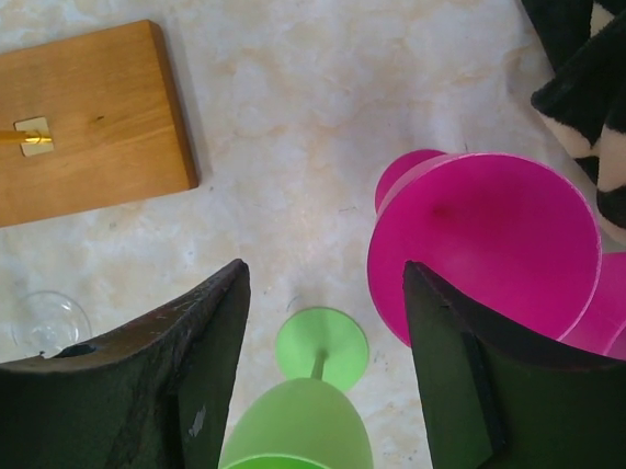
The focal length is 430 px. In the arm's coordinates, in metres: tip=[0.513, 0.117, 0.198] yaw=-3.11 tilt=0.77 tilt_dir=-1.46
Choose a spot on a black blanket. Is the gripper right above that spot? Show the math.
Black blanket: at (615, 101)
Spot straight below the gripper: (349, 210)
Offset right in the picture ≈ 0.145 m
Offset up in the picture ≈ 0.070 m
Picture right, in the arm's axes = (cos(yaw), sin(yaw)) = (cos(-3.11), sin(-3.11)) = (-1.000, -0.032)
Picture up, in the arm's axes = (-sin(yaw), cos(yaw)) = (0.032, -1.000)
Move = offset right · picture right + offset up · picture up = 0.145 · (-1.000, -0.032) + 0.070 · (0.032, -1.000) = (-0.143, -0.075) m
Goal = tip + move = (0.513, 0.117) + (-0.143, -0.075) = (0.370, 0.042) m
Length of the move = √((-0.143)² + (-0.075)²) = 0.161 m
Lined up (within 0.02 m)? 0.161 ≥ 0.02, so no
